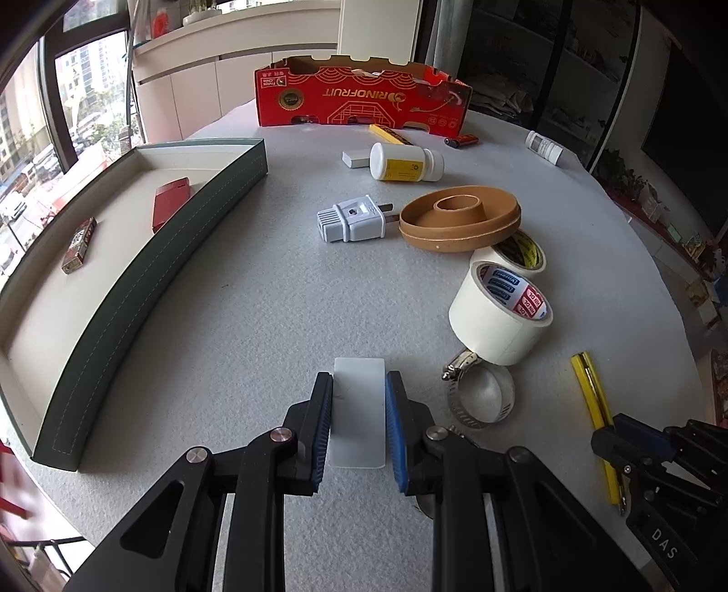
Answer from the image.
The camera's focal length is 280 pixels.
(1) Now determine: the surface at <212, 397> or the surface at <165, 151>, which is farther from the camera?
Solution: The surface at <165, 151>
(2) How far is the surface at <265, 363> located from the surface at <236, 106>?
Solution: 1370 millimetres
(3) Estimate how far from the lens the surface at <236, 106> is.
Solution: 949 millimetres
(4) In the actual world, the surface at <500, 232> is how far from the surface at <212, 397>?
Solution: 175 millimetres
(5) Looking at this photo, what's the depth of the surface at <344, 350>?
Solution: 140 millimetres
